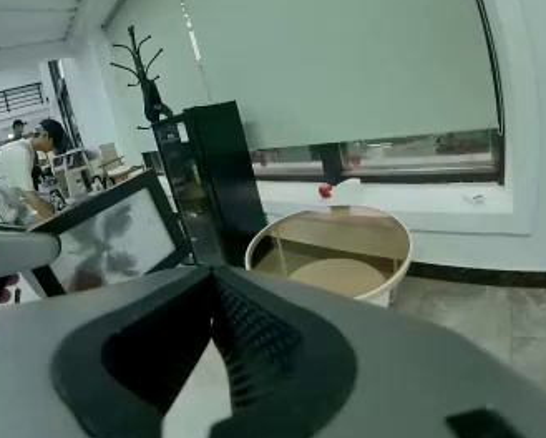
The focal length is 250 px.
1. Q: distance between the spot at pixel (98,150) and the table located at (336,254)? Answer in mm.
3732 mm
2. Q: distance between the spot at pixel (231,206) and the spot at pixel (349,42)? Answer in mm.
1070 mm
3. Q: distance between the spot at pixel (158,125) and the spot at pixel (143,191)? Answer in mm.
1262 mm
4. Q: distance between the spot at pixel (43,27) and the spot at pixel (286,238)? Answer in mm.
4034 mm
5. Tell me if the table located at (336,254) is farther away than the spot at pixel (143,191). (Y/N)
Y
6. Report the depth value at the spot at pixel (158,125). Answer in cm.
127.6 cm
